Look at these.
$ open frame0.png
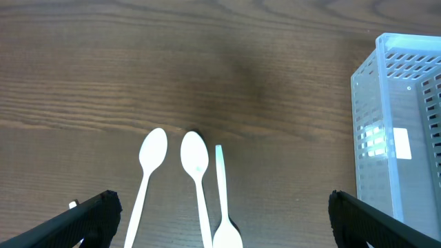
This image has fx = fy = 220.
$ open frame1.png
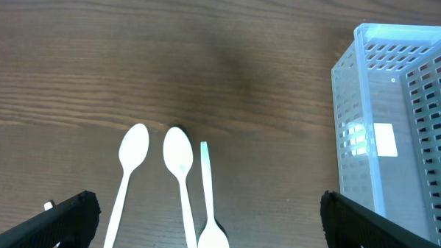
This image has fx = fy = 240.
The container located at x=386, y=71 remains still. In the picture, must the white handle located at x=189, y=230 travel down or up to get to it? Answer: up
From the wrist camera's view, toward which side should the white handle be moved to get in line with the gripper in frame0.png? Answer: right
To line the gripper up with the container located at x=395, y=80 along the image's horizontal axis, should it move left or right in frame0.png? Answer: right
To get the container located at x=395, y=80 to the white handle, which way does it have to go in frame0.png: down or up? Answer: down
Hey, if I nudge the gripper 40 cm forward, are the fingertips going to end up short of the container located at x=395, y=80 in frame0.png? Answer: nope
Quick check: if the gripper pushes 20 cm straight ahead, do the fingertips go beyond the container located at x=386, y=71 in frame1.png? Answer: nope
